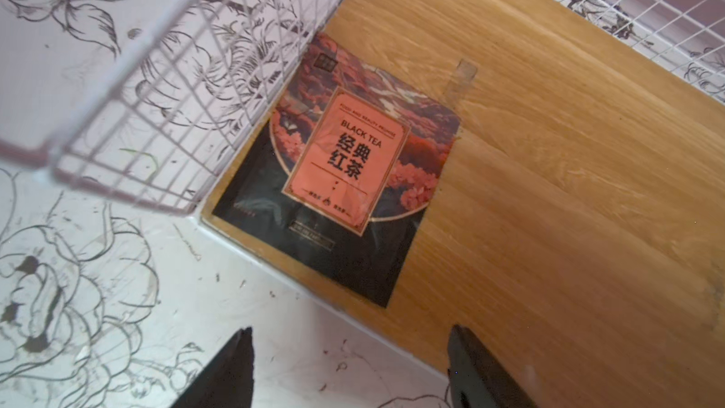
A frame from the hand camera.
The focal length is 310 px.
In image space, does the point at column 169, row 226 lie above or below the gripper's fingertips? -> Above.
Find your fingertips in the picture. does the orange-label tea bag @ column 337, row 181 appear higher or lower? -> Higher.
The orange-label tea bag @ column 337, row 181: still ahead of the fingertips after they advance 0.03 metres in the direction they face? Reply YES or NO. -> YES.
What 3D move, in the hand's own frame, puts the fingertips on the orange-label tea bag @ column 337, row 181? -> 0.008 metres left, then 0.027 metres up, then 0.052 metres forward.
